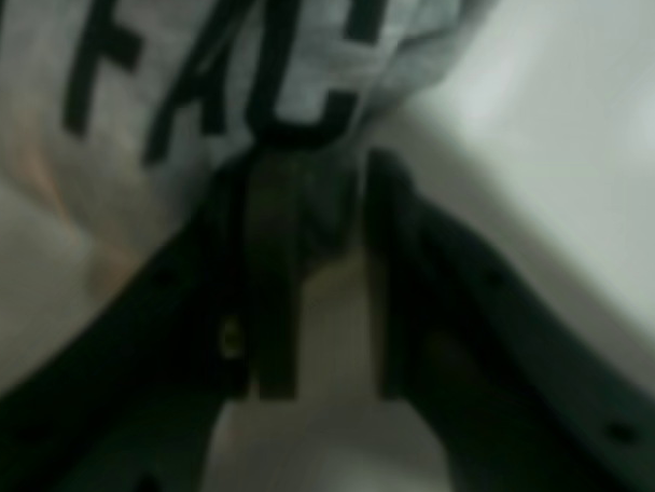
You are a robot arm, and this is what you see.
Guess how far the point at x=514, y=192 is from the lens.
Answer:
12.7 centimetres
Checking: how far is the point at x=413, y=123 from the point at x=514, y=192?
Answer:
2.7 centimetres
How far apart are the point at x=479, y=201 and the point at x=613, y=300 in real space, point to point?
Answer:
3.5 centimetres
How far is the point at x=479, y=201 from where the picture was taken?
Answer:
12.9 centimetres
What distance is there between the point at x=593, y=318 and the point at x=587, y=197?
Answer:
2.6 centimetres
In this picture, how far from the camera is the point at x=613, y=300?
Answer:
12.5 centimetres
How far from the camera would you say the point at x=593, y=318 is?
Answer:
12.6 centimetres
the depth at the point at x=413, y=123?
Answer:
12.5 centimetres
